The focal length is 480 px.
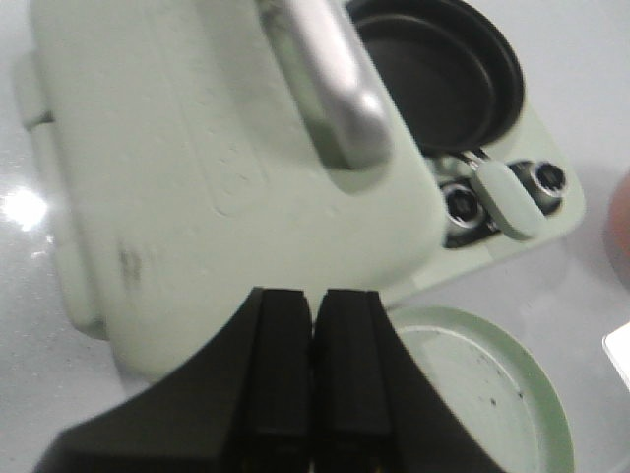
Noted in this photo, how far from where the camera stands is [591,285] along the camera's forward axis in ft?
1.395

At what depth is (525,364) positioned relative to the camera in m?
0.362

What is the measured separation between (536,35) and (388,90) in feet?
0.901

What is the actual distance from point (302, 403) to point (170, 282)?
0.162 metres

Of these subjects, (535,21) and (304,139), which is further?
(535,21)

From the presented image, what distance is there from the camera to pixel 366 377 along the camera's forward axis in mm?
82

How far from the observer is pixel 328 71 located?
0.192 m

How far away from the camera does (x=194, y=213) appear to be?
0.232m

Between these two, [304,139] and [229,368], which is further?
[304,139]

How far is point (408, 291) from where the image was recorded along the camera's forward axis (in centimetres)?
31.6

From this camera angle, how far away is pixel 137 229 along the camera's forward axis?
0.235 m

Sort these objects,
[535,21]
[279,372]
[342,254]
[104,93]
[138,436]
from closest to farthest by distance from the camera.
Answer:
1. [138,436]
2. [279,372]
3. [342,254]
4. [104,93]
5. [535,21]

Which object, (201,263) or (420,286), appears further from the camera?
(420,286)

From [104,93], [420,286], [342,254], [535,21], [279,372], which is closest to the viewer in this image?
[279,372]

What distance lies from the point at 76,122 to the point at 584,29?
1.904 ft

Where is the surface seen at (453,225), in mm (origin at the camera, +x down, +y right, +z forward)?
(7, 92, 323)

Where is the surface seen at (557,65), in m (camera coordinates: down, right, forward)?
(-0.165, 0.268, 0.541)

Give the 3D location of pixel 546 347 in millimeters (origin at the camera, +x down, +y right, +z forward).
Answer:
(106, 184, 389)

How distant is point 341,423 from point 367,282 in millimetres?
147

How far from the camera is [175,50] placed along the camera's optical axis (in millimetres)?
258

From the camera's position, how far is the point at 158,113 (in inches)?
9.78

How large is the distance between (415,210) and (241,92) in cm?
10.6

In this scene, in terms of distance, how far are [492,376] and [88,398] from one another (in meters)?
0.278
